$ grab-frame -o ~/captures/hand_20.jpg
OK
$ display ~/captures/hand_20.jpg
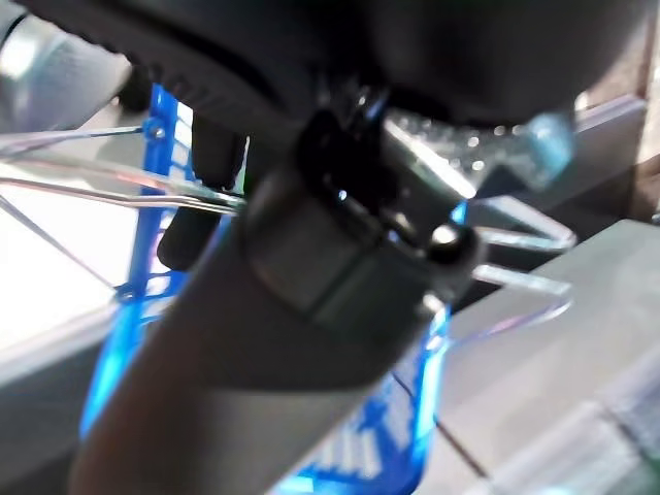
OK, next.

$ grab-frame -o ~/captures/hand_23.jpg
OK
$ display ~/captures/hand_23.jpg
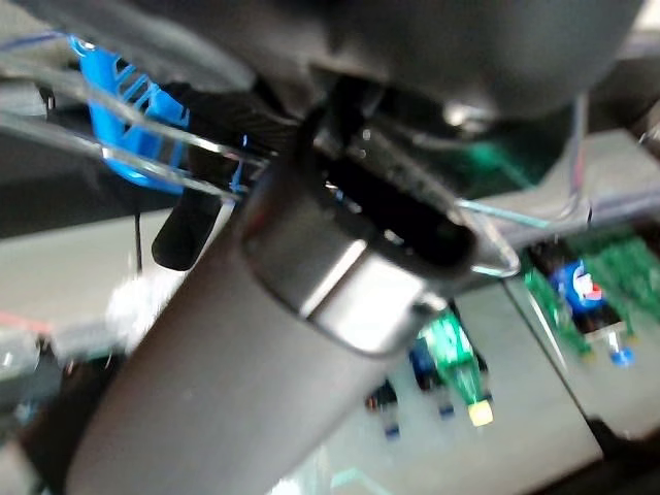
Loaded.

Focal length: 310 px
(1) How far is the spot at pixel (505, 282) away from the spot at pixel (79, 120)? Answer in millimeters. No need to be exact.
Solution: 901
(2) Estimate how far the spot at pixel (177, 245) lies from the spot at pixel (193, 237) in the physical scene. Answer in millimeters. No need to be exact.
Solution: 7
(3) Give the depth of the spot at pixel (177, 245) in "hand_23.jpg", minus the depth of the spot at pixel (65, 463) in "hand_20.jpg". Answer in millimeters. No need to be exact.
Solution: -314
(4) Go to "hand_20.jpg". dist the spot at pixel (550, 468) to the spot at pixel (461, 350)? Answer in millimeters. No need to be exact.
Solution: 426
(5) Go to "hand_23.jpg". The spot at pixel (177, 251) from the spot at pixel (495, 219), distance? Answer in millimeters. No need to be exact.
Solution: 473
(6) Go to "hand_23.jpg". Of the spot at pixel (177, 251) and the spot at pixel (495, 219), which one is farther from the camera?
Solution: spot at pixel (495, 219)
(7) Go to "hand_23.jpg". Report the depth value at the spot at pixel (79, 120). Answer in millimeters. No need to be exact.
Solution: 502
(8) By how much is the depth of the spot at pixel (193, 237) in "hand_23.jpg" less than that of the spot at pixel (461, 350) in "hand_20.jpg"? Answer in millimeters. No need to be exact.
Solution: 457
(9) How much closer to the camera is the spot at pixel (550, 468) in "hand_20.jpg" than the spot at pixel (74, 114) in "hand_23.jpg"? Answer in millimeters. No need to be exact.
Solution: 317
